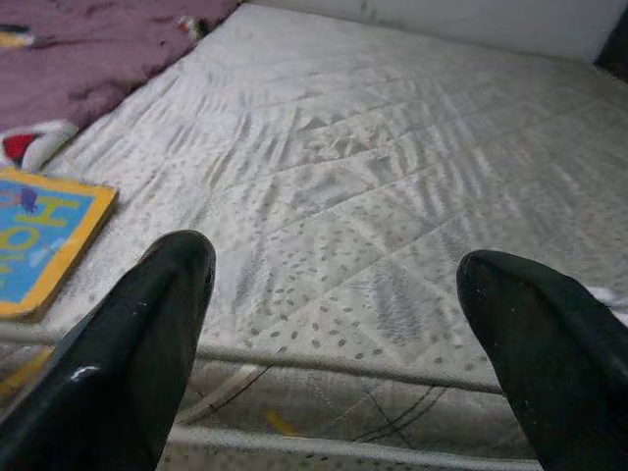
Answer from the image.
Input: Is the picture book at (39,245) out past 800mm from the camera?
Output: No.
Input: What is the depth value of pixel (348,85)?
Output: ~828mm.
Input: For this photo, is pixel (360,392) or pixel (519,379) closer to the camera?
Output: Pixel (519,379).
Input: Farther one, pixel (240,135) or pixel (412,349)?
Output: Pixel (240,135).
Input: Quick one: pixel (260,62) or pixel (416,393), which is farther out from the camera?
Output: Pixel (260,62).
